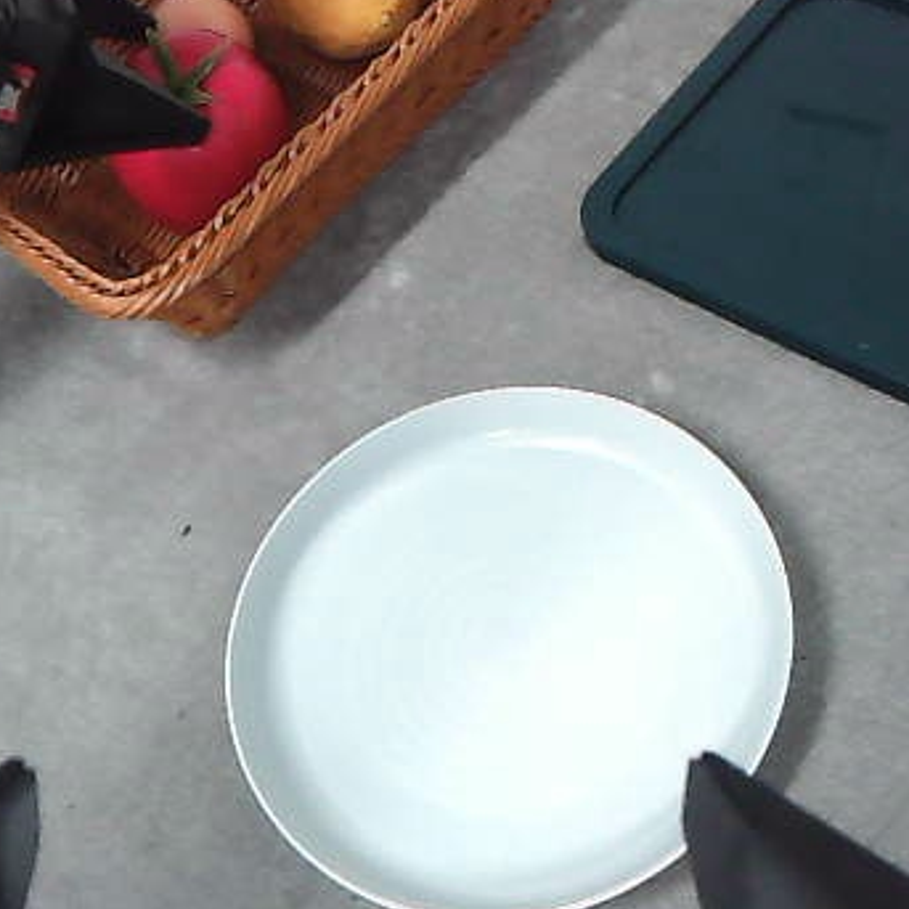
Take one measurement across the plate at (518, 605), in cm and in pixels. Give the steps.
Physical size ≈ 18.3 cm
Edges: (321, 871), (690, 436)
Apparent size = √((690 − 321)² + (871 − 436)²) = 570 px
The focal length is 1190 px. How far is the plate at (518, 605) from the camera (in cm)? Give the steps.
Depth = focal length × physical size ÷ apparent size = 1190 × 18.3 ÷ 570 = 38.2 cm
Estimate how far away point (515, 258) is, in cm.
47.8
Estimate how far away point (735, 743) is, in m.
0.35
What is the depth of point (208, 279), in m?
0.45
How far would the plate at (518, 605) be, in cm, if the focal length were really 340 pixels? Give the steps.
Depth = focal length × physical size ÷ apparent size = 340 × 18.3 ÷ 570 = 10.9 cm
